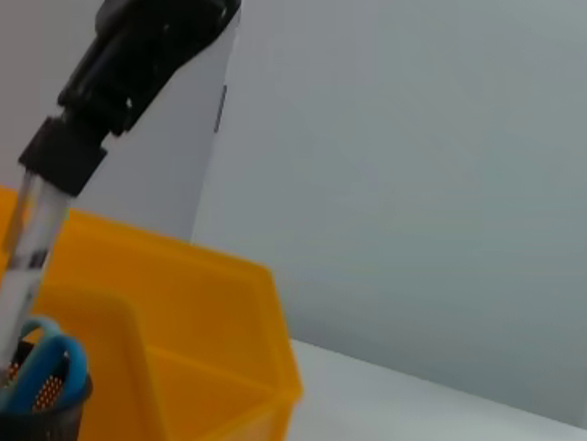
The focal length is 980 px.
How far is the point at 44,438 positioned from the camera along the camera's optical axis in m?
0.316

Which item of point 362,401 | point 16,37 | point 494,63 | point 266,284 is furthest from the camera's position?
point 494,63

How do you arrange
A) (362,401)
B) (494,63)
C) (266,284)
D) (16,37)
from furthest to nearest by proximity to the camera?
(494,63), (362,401), (16,37), (266,284)

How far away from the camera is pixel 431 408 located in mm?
754

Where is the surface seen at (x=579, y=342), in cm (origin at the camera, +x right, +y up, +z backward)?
(26.7, -11.3, -89.6)

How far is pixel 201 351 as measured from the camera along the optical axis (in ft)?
1.751

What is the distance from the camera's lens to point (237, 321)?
20.71 inches

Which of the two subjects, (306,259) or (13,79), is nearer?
(13,79)

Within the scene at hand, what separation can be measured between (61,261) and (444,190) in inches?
17.02

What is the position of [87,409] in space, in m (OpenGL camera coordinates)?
(-0.085, -0.079, -0.415)

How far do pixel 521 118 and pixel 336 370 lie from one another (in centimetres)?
28.8

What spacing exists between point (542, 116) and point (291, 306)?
292 mm

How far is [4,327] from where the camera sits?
0.334m

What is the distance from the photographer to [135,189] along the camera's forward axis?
81.2 cm

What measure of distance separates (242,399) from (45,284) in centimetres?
14.5

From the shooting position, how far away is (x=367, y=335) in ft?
3.027

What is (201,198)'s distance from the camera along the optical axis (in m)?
0.929

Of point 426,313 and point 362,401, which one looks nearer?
point 362,401

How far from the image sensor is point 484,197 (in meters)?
0.892

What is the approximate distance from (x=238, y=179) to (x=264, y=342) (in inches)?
16.36

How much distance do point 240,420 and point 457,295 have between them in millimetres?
476

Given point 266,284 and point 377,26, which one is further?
point 377,26

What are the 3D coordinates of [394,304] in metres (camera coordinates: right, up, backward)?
(0.095, -0.080, -0.916)
